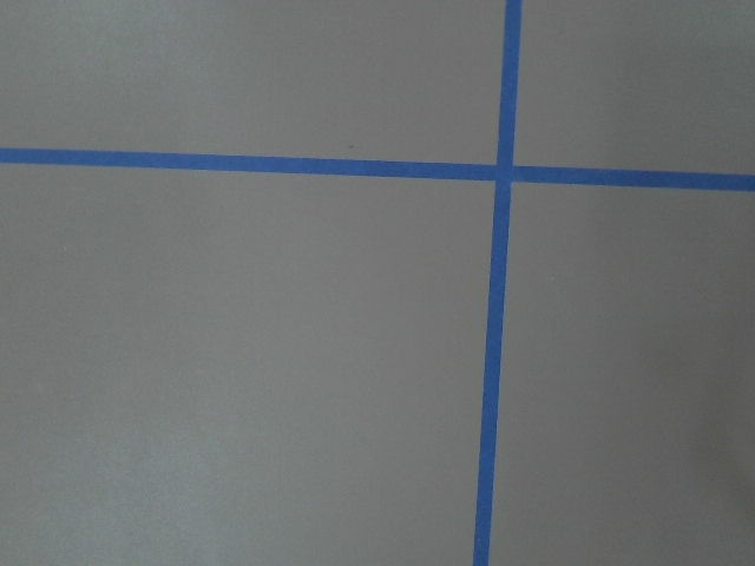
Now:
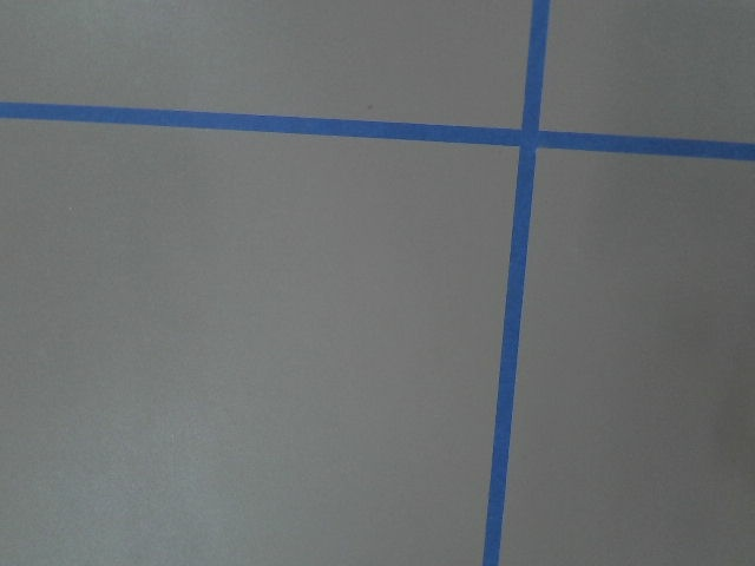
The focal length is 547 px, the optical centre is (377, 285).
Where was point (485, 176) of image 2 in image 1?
[463, 209]
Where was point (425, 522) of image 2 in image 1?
[415, 546]
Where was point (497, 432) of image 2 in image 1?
[482, 456]
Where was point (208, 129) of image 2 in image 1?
[197, 170]
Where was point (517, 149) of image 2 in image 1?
[493, 183]
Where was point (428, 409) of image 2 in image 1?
[415, 435]
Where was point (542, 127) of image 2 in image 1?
[516, 163]
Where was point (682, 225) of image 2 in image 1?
[654, 253]
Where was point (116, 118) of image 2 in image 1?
[108, 161]
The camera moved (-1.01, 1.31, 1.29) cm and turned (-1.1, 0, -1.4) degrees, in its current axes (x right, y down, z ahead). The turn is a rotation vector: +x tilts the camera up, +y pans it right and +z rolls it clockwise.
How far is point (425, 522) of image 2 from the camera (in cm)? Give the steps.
Match in image 1: (415, 546)
Lens distortion: small
With the camera's turn undone = (415, 546) rotated by (1.1, 0, 1.4) degrees = (408, 534)
Shift in x = 408 - 425 = -17 px
Pixels from centre = 408 - 377 = 31 px
Depth = (focal length * move right - pixels from centre * move ahead) / shift = (547 * (-1.01) - 31 * 1.29) / (-17) = (-552.47 - 39.99) / (-17) = -592.46 / (-17) = 34.9 cm
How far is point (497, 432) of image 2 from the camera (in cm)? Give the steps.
Match in image 1: (482, 456)
Lens distortion: small
With the camera's turn undone = (482, 456) rotated by (1.1, 0, 1.4) degrees = (477, 447)
Shift in x = 477 - 497 = -20 px
Pixels from centre = 477 - 377 = 100 px
Depth = (focal length * move right - pixels from centre * move ahead) / shift = (547 * (-1.01) - 100 * 1.29) / (-20) = (-552.47 - 129) / (-20) = -681.47 / (-20) = 34.1 cm
